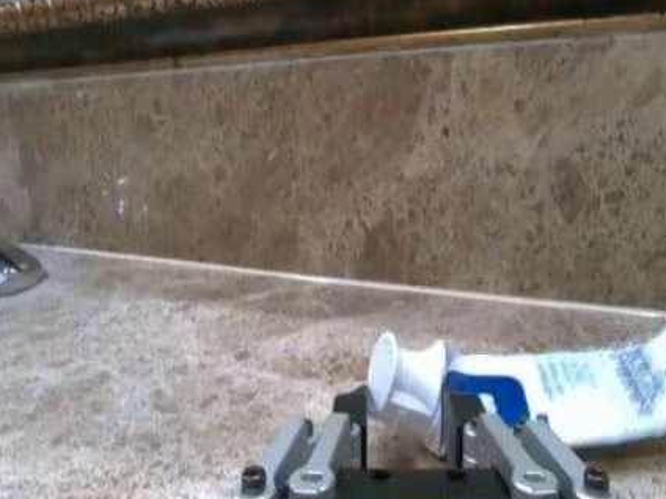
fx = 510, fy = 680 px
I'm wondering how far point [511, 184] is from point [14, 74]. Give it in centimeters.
45.9cm.
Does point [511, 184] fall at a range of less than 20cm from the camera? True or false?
False.
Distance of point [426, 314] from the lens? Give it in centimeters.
32.6cm.
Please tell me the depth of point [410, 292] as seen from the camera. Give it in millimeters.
353mm.
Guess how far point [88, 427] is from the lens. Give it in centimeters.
27.7cm.
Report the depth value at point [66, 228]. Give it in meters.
0.516m.
